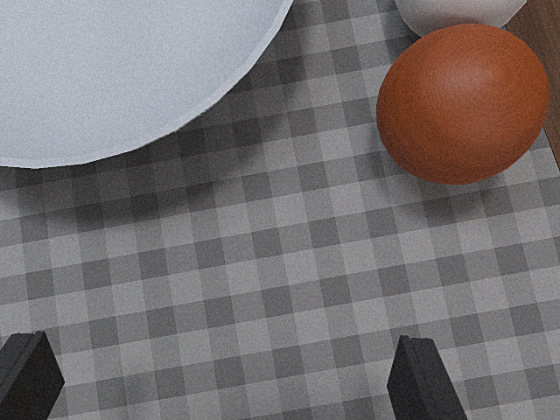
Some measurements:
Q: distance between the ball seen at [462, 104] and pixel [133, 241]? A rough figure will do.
Approx. 14 centimeters.
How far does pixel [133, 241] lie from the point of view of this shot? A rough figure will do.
Approx. 17 centimeters.
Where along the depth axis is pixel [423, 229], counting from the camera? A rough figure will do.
Approx. 17 centimeters.
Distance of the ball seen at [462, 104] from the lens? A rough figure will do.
Approx. 12 centimeters.
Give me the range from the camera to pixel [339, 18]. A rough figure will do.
Approx. 18 centimeters.
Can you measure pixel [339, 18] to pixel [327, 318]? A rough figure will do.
Approx. 13 centimeters.
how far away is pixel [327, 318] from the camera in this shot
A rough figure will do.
Approx. 17 centimeters.
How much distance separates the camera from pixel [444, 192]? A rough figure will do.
Approx. 18 centimeters.
